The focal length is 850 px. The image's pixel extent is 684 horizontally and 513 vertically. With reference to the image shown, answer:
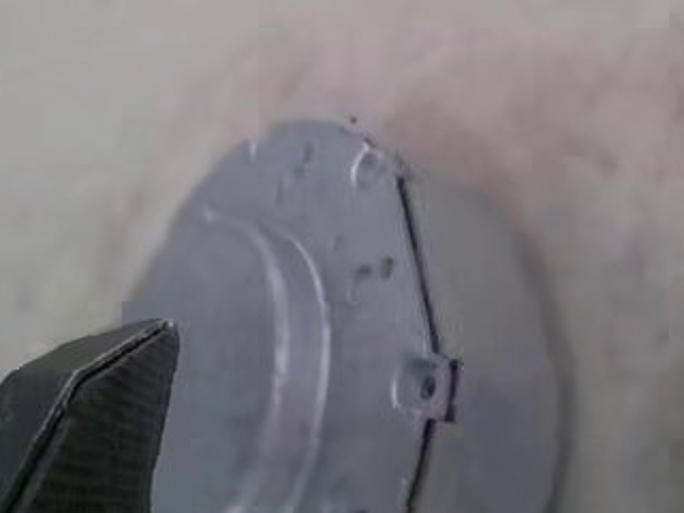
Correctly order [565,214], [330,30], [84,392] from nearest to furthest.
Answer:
[84,392], [565,214], [330,30]

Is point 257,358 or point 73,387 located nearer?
point 73,387

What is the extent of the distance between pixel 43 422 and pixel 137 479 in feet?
0.070

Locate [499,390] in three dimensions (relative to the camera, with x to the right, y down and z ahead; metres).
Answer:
(0.020, 0.017, 0.107)

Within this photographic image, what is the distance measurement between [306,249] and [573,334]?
0.133 ft

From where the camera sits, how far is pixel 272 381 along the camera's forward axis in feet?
0.350

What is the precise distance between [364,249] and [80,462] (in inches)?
1.95

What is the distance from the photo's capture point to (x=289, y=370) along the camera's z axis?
0.351ft

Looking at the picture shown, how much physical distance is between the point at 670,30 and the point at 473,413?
0.217ft

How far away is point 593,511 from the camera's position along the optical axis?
10.9 centimetres

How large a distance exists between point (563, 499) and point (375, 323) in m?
0.036

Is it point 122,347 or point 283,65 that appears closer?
point 122,347

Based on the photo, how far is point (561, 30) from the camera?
141 millimetres

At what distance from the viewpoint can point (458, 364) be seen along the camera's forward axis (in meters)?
0.102

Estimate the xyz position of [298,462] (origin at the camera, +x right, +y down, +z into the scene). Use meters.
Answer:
(-0.005, 0.026, 0.104)

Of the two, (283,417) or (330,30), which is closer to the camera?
(283,417)

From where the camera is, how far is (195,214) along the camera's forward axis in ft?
0.437

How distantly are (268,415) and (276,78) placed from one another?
122 millimetres

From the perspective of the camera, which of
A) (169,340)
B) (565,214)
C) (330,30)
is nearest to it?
(169,340)

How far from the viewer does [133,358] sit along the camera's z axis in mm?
88

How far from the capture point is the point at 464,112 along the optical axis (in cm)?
15.4

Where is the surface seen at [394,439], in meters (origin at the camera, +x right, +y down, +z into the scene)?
(0.006, 0.021, 0.098)

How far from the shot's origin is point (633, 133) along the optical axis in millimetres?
124
